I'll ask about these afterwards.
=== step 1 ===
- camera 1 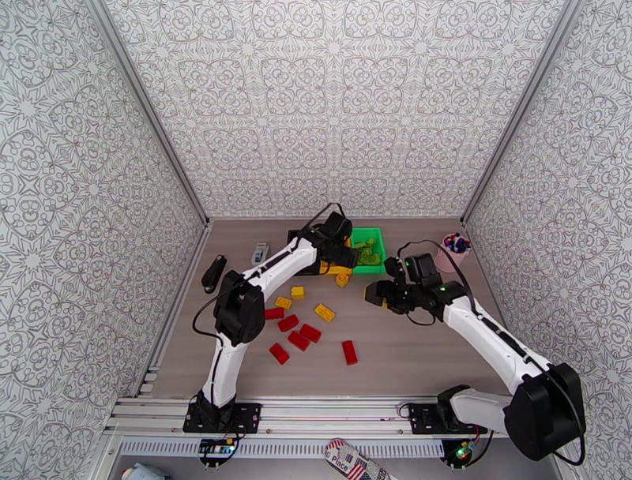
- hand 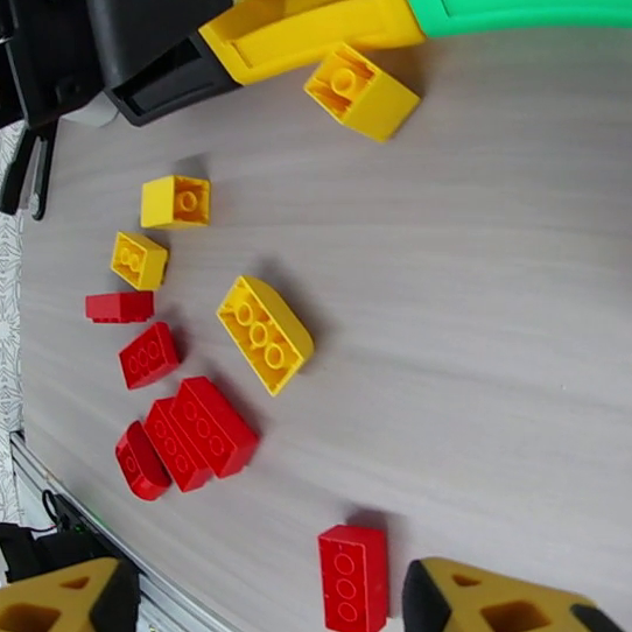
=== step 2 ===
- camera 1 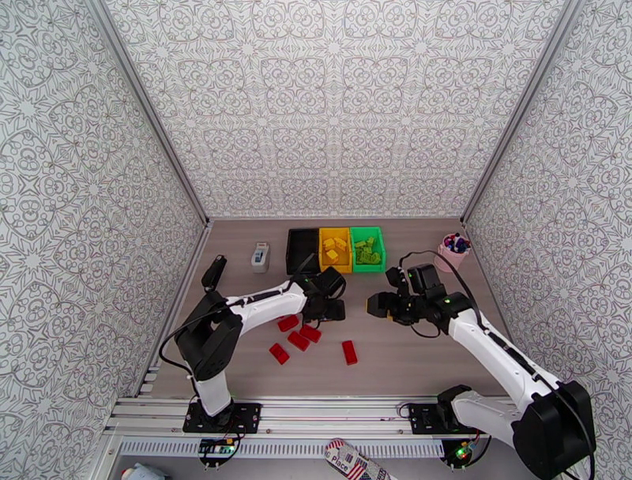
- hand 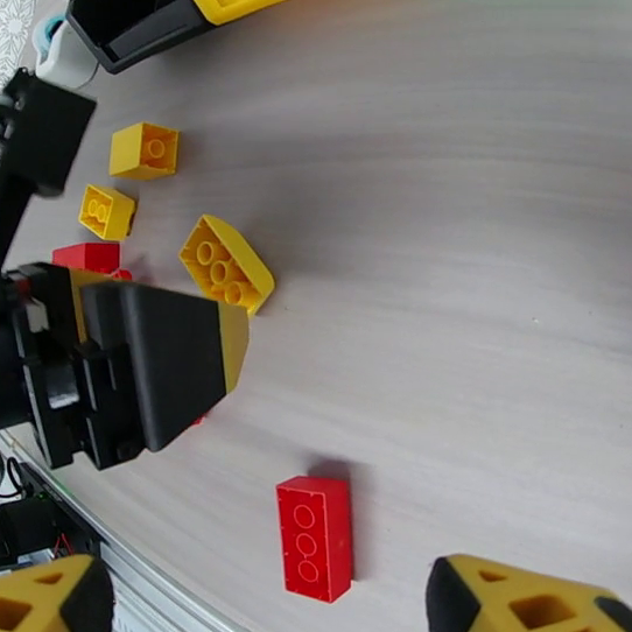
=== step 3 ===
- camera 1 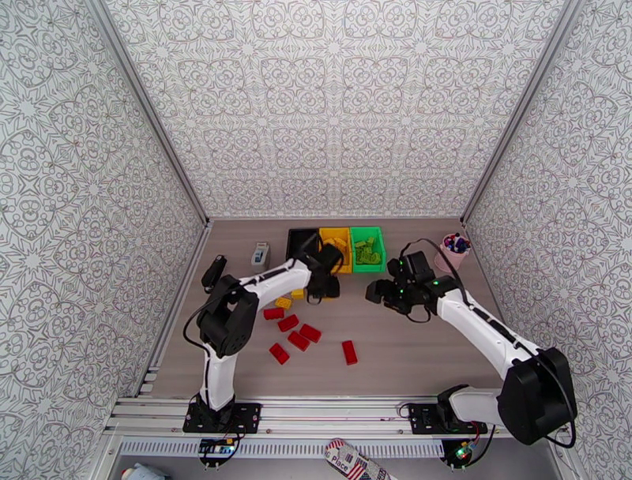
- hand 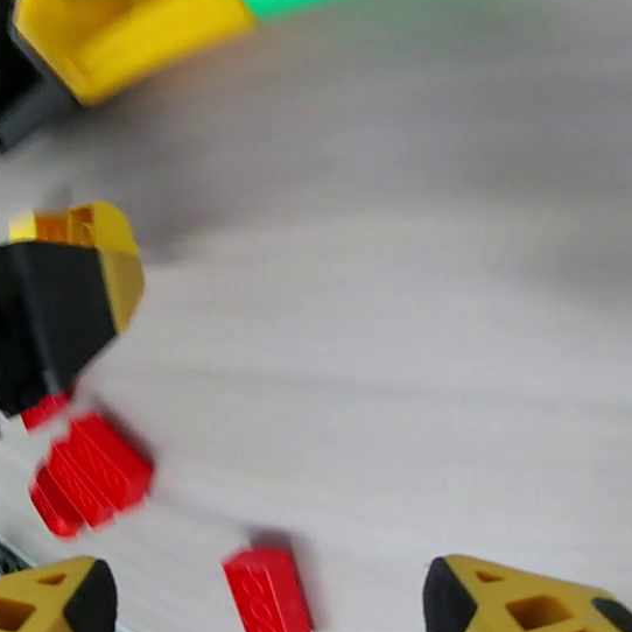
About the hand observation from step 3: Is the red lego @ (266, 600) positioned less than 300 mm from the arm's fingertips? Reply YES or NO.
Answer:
YES
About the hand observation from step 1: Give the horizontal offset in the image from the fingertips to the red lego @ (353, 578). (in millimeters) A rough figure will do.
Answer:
right 38
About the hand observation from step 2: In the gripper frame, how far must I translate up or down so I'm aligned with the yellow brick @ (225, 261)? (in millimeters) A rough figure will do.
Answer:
up 4
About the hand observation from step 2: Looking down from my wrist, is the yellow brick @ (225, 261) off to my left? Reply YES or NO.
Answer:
YES
